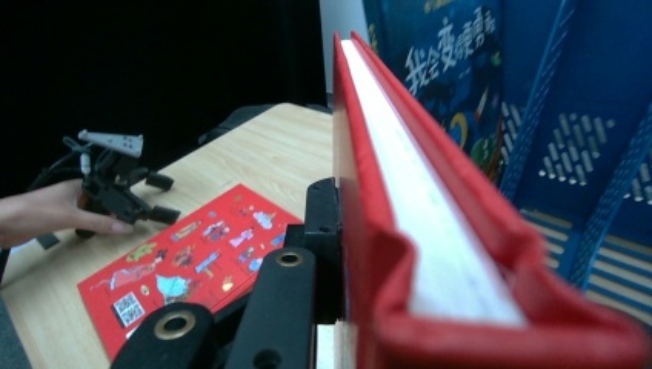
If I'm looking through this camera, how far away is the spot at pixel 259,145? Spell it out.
sixty-five centimetres
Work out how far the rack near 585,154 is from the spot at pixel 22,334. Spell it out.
sixty-seven centimetres
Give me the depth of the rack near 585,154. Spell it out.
thirty-seven centimetres
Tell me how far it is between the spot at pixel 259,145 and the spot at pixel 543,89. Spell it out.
forty-eight centimetres
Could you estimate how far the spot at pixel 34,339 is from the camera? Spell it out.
thirty-seven centimetres
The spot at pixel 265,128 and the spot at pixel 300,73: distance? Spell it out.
one hundred thirteen centimetres
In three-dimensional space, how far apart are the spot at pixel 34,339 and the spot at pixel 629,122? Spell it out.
sixty-seven centimetres
